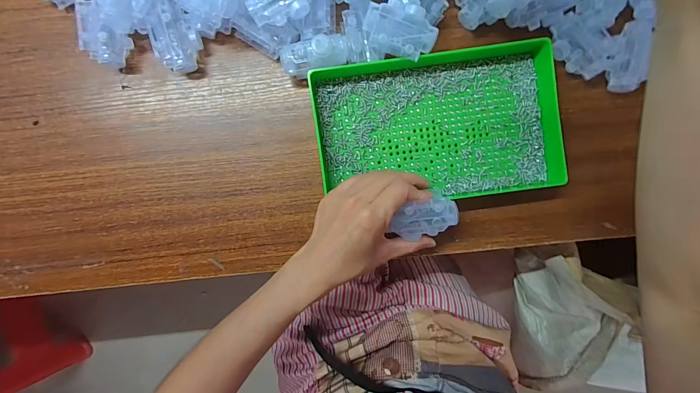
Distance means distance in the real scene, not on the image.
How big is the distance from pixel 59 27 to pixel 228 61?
0.184m

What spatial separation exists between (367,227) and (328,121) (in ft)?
0.441

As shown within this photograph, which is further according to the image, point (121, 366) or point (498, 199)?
point (121, 366)

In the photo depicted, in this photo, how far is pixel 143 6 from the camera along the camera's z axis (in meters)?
0.319

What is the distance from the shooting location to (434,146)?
0.351 m

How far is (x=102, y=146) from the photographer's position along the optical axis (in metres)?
0.359

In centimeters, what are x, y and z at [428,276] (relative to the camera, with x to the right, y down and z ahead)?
(11.4, 11.5, 46.9)

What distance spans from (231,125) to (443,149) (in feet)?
0.767

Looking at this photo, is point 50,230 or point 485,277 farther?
point 485,277

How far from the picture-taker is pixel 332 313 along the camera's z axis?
0.439 meters

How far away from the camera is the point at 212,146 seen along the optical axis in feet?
1.182

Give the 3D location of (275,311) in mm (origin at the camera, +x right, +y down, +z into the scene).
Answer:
(-69, 107, 301)

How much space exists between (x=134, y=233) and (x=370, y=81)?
0.309m

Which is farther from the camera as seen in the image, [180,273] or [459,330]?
[459,330]

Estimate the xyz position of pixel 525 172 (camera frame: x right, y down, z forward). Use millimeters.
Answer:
(189, -26, 349)

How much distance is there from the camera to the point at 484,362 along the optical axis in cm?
42.8

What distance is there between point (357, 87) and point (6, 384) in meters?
1.150

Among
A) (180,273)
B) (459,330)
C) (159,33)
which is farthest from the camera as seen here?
(459,330)

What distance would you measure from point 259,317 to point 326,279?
7.6cm

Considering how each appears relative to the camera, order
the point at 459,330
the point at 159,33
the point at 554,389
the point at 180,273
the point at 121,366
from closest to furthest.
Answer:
the point at 159,33 < the point at 180,273 < the point at 459,330 < the point at 554,389 < the point at 121,366

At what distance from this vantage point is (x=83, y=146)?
14.12 inches

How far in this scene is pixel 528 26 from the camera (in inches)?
13.71

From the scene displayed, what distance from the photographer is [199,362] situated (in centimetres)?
30.9
